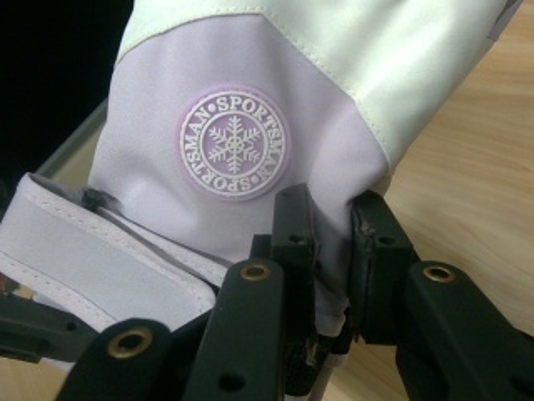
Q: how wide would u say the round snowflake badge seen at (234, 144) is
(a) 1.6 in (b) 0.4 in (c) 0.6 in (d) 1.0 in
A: d
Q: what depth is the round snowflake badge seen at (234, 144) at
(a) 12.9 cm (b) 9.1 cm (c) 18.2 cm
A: b
